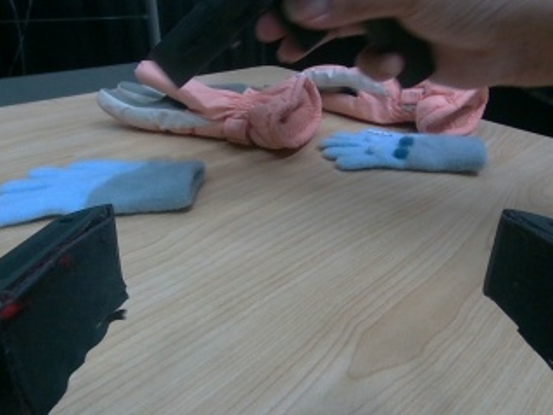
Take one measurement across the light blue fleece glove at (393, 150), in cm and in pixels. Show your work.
Actual size ≈ 12.9 cm
Edge pixels: (322, 149), (484, 152)
Apparent size = sqrt((484 - 322)^2 + (152 - 149)^2) = 162 px
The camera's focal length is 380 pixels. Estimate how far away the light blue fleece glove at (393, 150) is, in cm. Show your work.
Depth = focal length * actual size / apparent size = 380 * 12.9 / 162 = 30.3 cm
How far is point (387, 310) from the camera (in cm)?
17.6
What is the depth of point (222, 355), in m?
0.153
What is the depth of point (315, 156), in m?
0.326
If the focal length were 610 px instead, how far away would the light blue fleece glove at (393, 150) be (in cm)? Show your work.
Depth = focal length * actual size / apparent size = 610 * 12.9 / 162 = 48.6 cm
